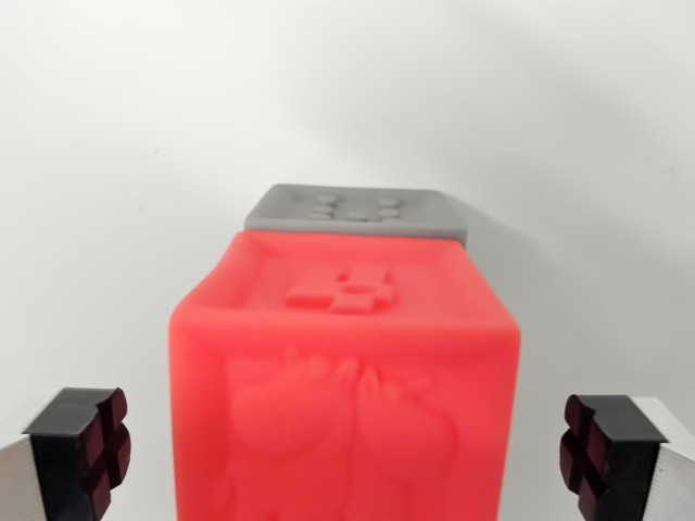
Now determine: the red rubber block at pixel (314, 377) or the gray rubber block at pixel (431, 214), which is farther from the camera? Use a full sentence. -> In terms of distance to the camera, between the red rubber block at pixel (314, 377) and the gray rubber block at pixel (431, 214) the larger belongs to the gray rubber block.
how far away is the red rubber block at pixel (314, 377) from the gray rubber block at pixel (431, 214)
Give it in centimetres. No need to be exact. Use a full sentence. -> Measured point to point, the gray rubber block at pixel (431, 214) and the red rubber block at pixel (314, 377) are 9 cm apart.
